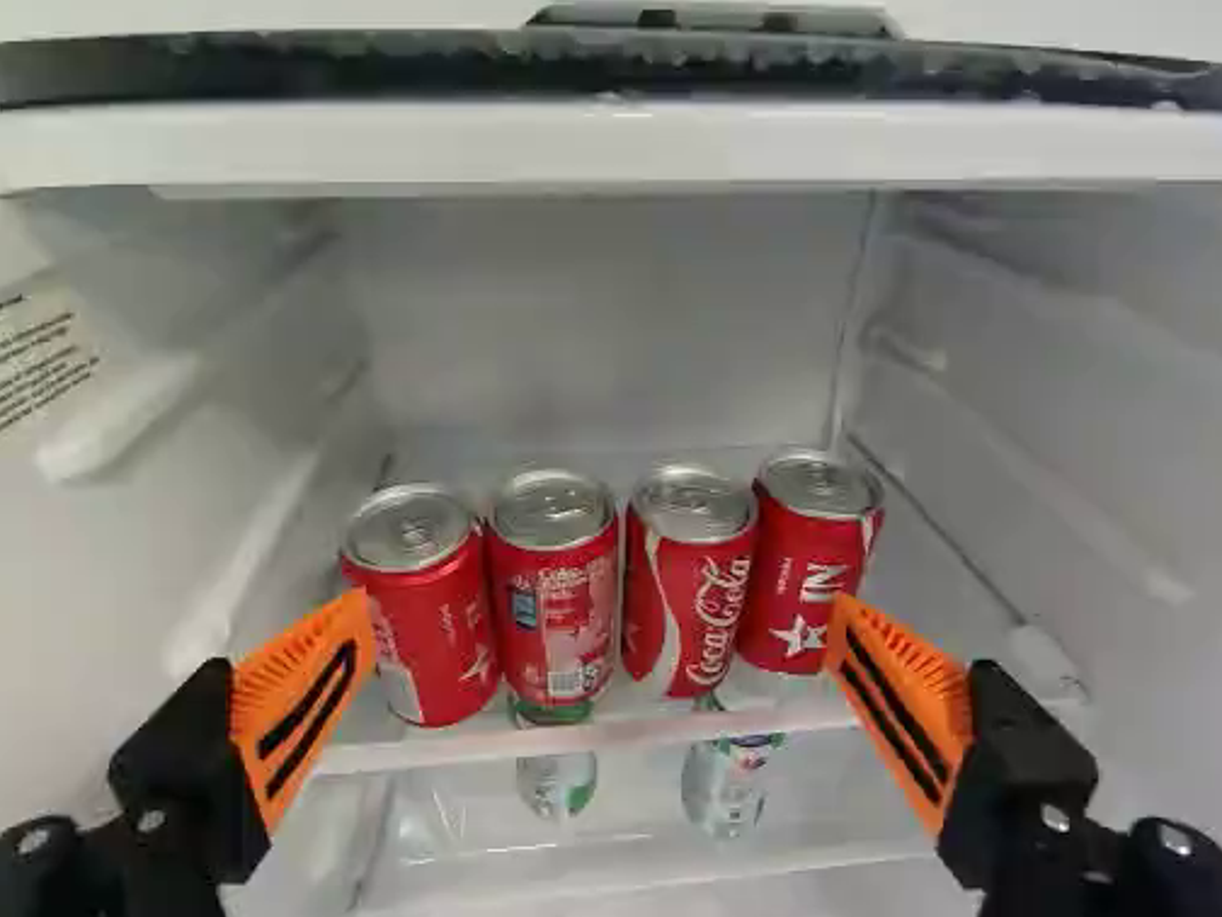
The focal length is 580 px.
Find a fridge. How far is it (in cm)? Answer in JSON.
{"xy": [318, 180], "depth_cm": 13.8}
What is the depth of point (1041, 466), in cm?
29.9
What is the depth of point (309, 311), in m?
0.322
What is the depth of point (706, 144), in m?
0.139
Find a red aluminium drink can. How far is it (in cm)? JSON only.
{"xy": [820, 508], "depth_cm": 24.2}
